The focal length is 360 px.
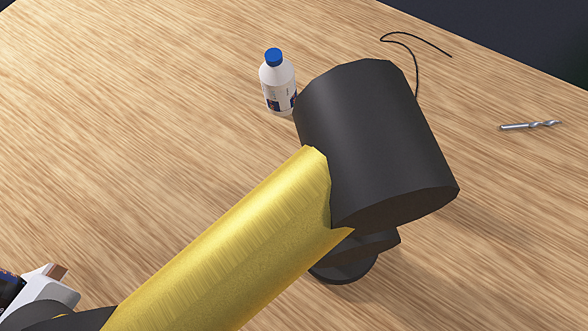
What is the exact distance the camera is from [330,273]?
1.806 feet

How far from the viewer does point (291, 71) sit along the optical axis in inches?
24.67

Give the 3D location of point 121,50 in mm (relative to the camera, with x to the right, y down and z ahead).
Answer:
(-394, -262, 818)

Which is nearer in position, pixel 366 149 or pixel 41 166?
pixel 366 149

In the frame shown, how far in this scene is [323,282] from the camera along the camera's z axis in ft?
1.884

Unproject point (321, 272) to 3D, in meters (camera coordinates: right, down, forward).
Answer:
(0.043, 0.165, 0.552)

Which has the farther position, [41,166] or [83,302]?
[41,166]

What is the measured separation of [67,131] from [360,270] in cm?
64.2

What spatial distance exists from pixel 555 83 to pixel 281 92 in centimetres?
53.7

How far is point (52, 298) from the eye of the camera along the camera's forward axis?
0.379 metres

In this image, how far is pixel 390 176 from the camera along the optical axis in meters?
0.235

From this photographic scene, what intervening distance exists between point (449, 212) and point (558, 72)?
122.4 cm

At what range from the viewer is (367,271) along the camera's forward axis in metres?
0.551

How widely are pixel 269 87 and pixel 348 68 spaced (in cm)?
37.4

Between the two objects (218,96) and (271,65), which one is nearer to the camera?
(271,65)

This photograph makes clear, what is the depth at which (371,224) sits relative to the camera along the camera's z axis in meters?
0.285

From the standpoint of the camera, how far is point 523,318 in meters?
0.537

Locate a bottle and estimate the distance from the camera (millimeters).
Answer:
(277,83), 621 millimeters
